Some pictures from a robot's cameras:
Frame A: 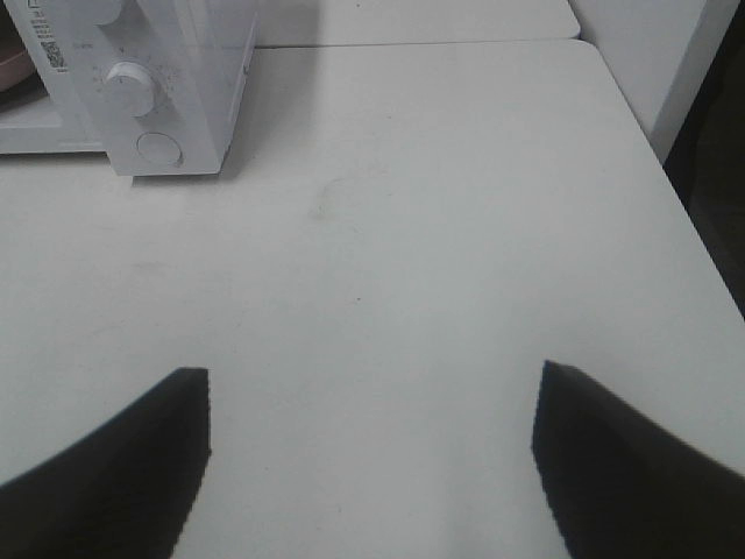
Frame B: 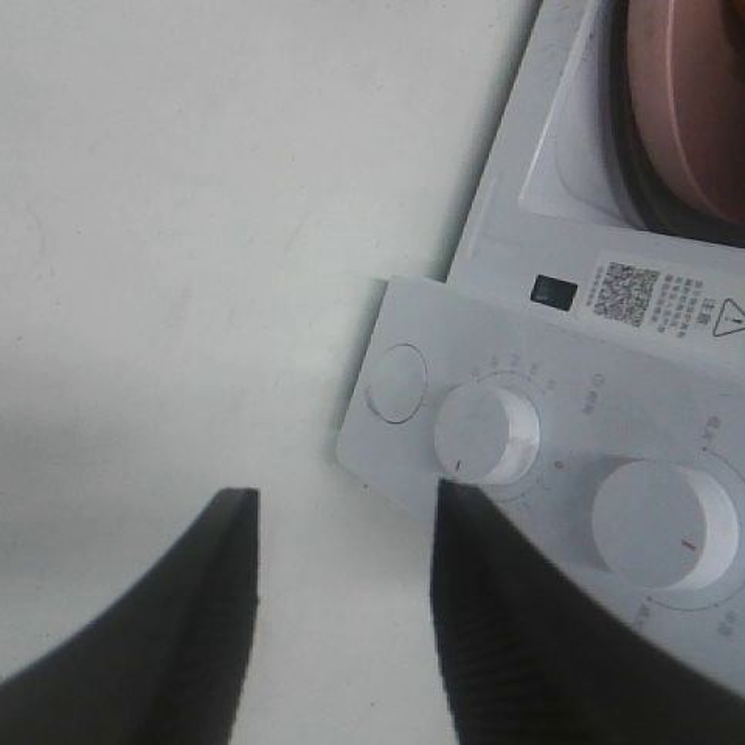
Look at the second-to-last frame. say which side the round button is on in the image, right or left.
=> left
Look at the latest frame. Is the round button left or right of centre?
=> right
